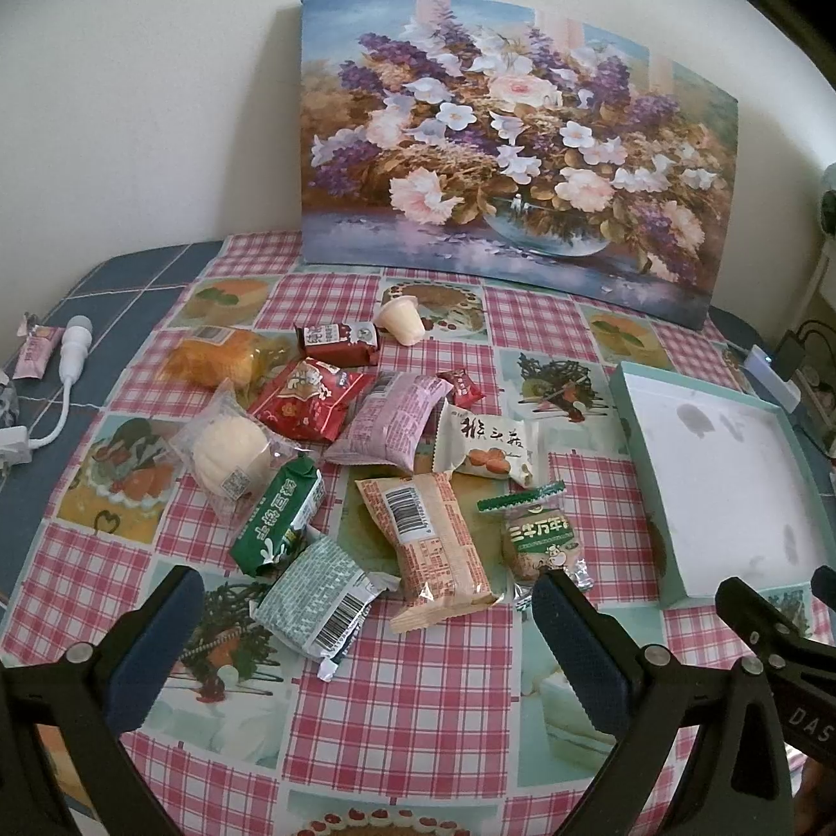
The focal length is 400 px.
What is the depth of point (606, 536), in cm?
25.0
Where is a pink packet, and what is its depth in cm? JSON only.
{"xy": [384, 431], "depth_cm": 26.3}
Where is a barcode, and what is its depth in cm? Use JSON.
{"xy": [402, 500], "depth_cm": 23.9}
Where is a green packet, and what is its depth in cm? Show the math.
Pixel: (270, 535)
Endpoints: (248, 574), (314, 463)
Span in pixels = √((314 - 248)² + (574 - 463)²) = 129 px
Real span ≈ 7.6 cm
Distance = focal length · real span / span in pixels = 400 · 7.6 / 129 = 23.6 cm
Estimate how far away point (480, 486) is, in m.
0.280
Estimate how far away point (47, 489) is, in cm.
28.2
